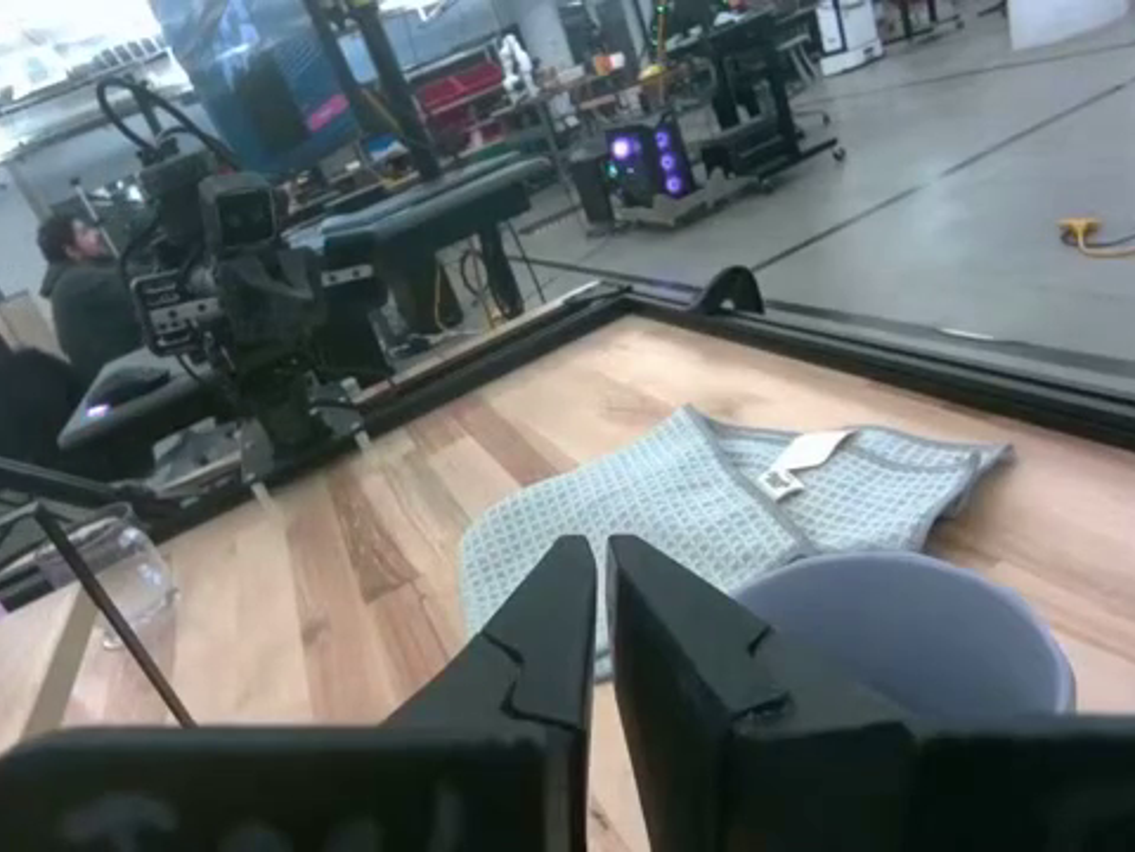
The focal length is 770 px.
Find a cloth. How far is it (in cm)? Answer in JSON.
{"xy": [670, 493], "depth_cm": 43.3}
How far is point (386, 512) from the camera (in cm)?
60.1
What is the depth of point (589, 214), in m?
5.575
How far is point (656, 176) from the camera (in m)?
4.883
